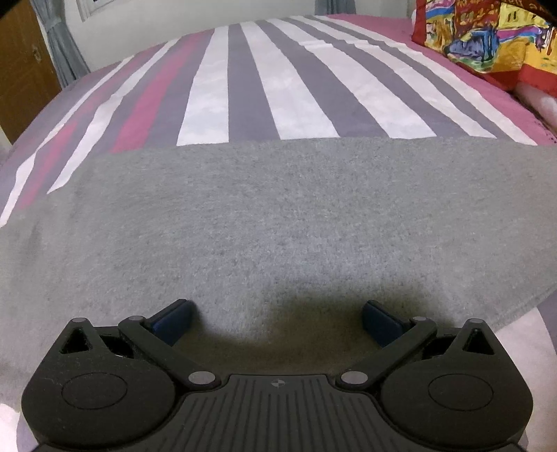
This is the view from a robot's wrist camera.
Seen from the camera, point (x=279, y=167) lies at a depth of 19.6 centimeters.
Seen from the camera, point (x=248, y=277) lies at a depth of 14.6 centimeters.
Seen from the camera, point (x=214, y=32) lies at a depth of 70.2 centimeters.
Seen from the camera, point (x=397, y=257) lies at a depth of 14.5 centimeters.
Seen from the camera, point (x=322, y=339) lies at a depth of 12.4 centimeters.
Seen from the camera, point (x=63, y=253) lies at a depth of 16.8 centimeters.
